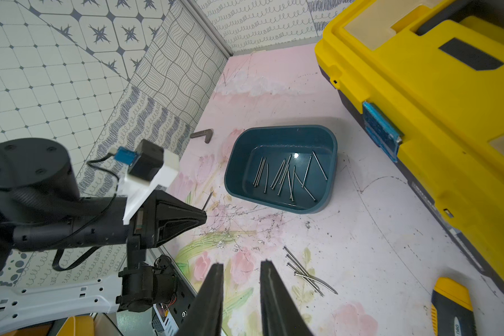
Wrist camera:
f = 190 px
How far across, left or right, is the whole yellow-and-black utility knife from the jaws, in mm? right by 252 millimeters
Distance from the jaw tips to the whole yellow-and-black utility knife along the approach axis, in mm? 65 millimeters
